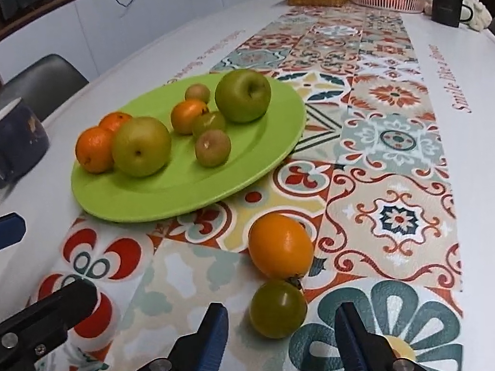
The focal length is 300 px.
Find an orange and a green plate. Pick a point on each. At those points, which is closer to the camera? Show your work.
Orange: at (280, 247), depth ≈ 14.8 cm
Green plate: at (184, 187), depth ≈ 20.1 cm
Comparison: 14.8 < 20.1
Answer: orange
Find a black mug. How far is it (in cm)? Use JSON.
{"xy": [446, 6], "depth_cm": 52.9}
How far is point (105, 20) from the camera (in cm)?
81.5
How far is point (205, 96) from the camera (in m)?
0.282
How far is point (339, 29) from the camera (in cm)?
47.9
